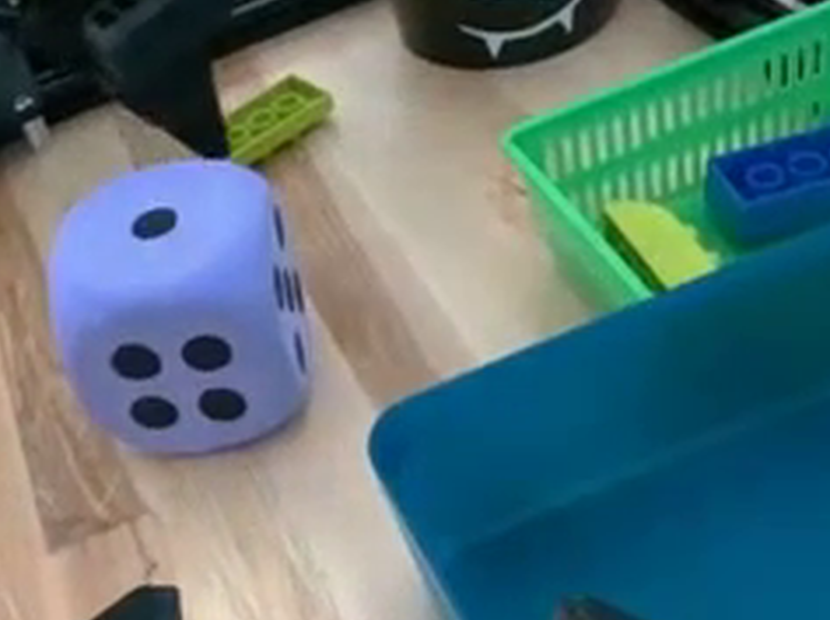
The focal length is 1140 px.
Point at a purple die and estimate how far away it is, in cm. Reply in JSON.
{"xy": [176, 292], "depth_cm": 37.3}
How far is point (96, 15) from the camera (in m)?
0.422
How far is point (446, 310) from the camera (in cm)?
45.0
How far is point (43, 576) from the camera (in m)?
0.410
